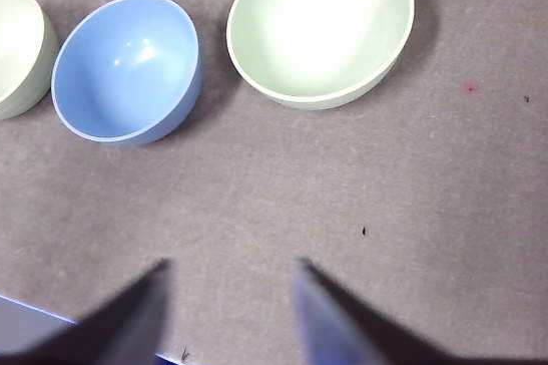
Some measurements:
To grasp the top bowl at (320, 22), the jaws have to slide right.
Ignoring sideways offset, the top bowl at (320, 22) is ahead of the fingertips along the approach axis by 30 cm.
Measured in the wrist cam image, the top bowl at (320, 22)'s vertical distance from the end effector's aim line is 6 cm up.
